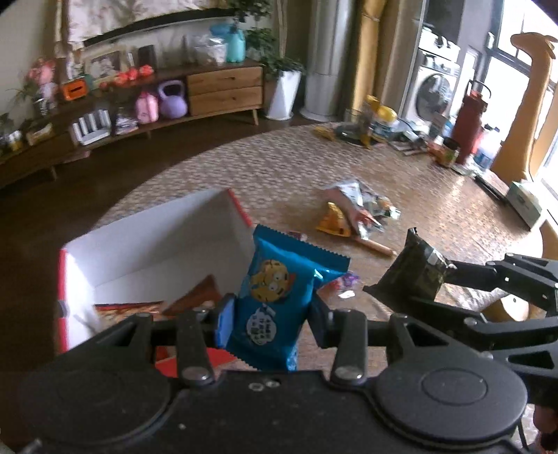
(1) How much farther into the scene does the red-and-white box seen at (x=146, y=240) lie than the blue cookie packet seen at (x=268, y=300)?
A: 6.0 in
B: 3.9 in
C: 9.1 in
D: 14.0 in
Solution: C
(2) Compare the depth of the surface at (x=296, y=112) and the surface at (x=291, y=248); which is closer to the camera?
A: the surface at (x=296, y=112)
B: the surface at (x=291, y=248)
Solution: B
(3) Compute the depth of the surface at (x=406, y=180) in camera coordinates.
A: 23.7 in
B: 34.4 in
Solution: A
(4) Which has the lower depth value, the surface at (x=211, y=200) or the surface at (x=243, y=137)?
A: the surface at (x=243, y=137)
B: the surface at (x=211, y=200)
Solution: B
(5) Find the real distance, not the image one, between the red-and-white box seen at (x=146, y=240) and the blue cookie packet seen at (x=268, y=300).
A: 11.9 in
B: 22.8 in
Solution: A
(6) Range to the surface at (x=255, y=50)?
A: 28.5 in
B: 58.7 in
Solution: B
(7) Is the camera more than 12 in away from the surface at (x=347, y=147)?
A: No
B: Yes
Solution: B
